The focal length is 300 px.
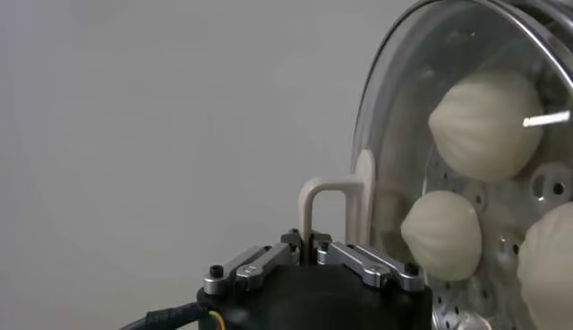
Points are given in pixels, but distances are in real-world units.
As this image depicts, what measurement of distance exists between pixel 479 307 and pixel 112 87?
605 mm

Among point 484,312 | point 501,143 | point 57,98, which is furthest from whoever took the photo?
point 57,98

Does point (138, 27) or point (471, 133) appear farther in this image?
point (138, 27)

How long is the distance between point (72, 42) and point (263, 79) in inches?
13.42

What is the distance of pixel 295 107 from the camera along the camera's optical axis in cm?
55.0

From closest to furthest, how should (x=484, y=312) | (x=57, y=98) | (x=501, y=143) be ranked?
(x=501, y=143), (x=484, y=312), (x=57, y=98)

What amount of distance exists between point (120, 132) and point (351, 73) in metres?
0.436

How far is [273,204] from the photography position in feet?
1.772

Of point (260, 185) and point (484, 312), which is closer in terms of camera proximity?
point (484, 312)

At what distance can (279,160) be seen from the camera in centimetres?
54.4

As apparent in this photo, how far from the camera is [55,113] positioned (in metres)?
0.505

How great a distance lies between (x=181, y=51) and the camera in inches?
21.19

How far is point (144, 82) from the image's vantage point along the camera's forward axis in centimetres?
52.8

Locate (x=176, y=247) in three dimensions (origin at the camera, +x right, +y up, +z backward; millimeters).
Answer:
(-202, -144, -527)

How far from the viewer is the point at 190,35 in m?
0.542

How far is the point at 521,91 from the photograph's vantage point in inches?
7.31

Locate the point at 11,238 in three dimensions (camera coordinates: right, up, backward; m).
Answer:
(-0.478, -0.122, -0.501)

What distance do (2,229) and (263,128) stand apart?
0.480 meters

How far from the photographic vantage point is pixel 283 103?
1.803ft

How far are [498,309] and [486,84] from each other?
16.0 cm

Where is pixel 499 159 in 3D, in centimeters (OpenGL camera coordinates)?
(13.5, 0.6, -18.7)

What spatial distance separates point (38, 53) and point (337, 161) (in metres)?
0.555

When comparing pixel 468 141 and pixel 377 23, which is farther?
pixel 377 23
